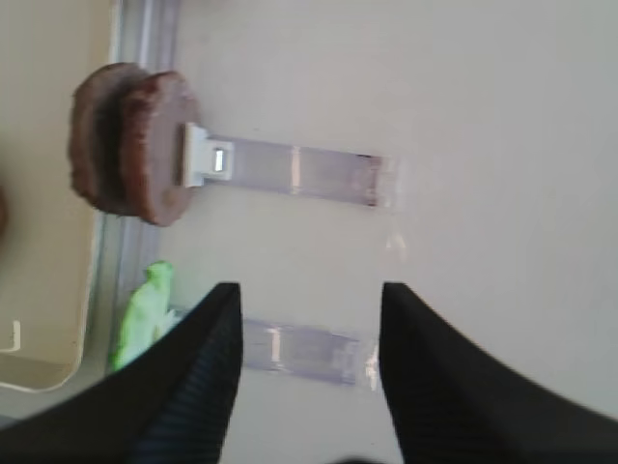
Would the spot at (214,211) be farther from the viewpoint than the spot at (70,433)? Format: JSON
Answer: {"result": true}
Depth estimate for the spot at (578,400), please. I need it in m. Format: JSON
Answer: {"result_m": 0.319}
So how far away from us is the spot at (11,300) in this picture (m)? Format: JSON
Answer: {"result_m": 0.339}
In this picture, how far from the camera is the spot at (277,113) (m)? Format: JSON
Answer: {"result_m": 0.322}
